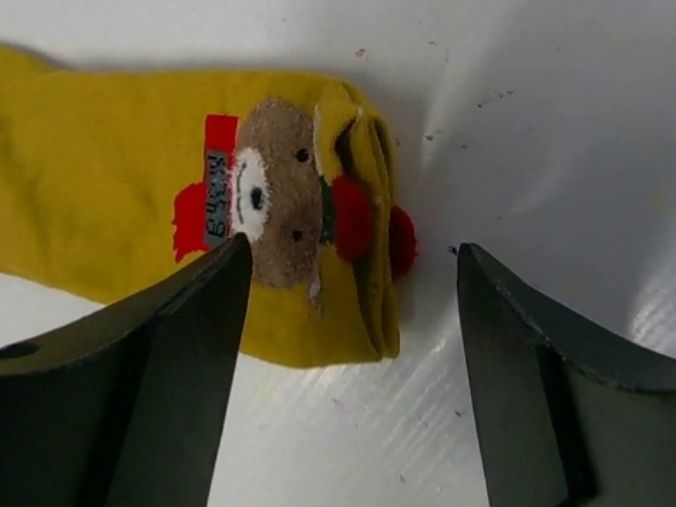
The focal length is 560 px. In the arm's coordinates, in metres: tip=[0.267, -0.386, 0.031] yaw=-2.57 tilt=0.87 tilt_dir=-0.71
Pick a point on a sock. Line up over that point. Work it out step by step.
Sock: at (78, 183)
Where the gripper would land: (352, 253)
Error right in the image ≈ -0.101 m
Error up in the image ≈ 0.016 m
Image right, in the arm's axes = (cos(yaw), sin(yaw)) = (cos(-2.57), sin(-2.57)) = (-0.841, -0.541)
Image up, in the arm's axes = (-sin(yaw), cos(yaw)) = (0.541, -0.841)
Move = error right × image right + error up × image up = -0.101 × (-0.841, -0.541) + 0.016 × (0.541, -0.841) = (0.094, 0.041) m
Goal = tip + move = (0.267, -0.386) + (0.094, 0.041) = (0.361, -0.345) m
Length of the move = √(0.094² + 0.041²) = 0.103 m
Lined up to begin with (within 0.02 m)? 0.103 ≥ 0.02, so no
